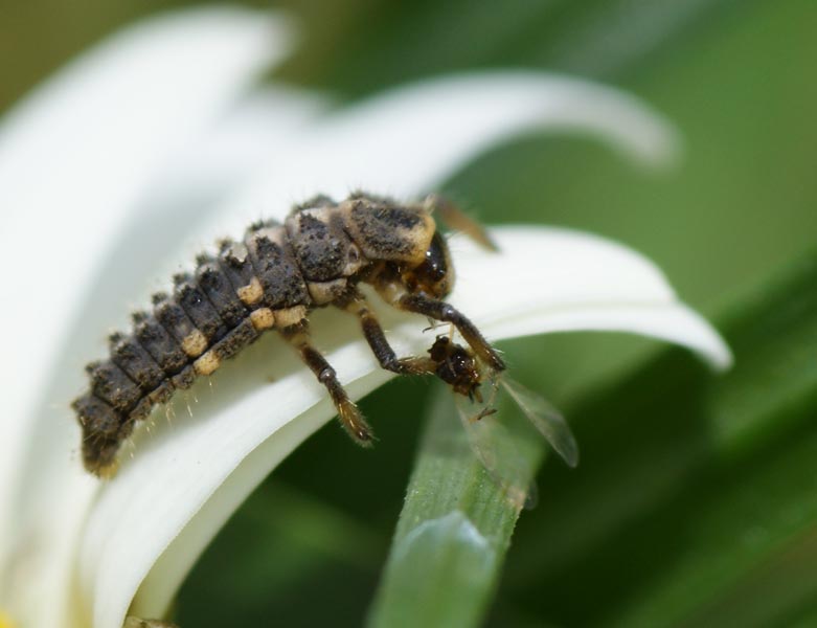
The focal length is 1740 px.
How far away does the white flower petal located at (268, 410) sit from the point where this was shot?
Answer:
I'd say 1.2in.
